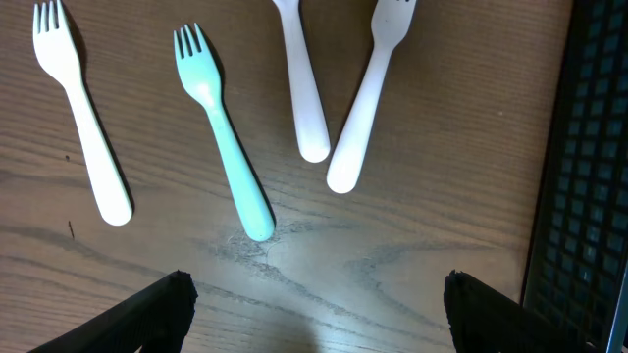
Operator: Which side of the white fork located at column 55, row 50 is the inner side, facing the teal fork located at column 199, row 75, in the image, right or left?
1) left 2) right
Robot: 2
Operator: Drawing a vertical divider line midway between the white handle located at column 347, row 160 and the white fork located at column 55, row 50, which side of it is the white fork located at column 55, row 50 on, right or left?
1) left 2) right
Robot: 1
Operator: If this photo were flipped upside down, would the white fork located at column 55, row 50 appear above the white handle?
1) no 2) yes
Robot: 1
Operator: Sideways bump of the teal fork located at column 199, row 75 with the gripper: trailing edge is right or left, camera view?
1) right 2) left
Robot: 1
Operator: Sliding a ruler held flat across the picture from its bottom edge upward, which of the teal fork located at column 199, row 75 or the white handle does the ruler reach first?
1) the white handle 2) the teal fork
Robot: 1
